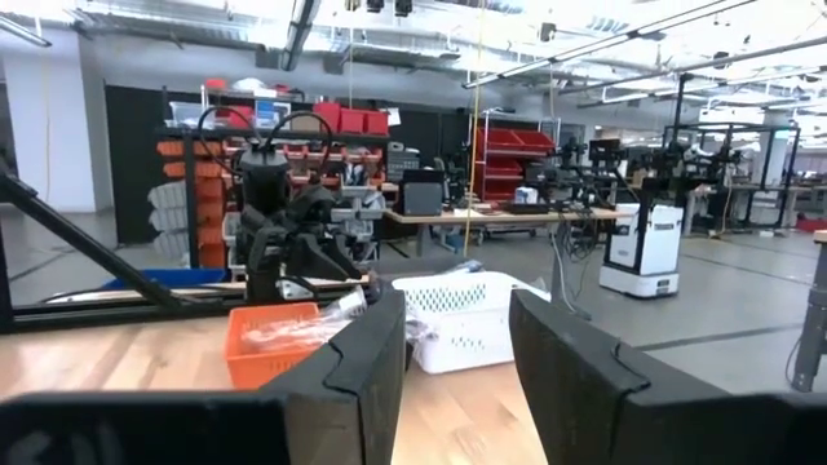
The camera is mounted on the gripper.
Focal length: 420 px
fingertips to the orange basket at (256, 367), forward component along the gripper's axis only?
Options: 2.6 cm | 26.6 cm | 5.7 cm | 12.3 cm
26.6 cm
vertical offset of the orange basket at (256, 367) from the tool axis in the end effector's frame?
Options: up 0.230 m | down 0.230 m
down 0.230 m
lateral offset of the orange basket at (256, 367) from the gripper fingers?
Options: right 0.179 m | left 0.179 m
left 0.179 m
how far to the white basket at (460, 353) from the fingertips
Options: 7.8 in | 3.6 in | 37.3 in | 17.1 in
17.1 in
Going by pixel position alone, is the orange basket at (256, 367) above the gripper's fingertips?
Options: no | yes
no
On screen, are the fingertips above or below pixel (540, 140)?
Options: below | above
below
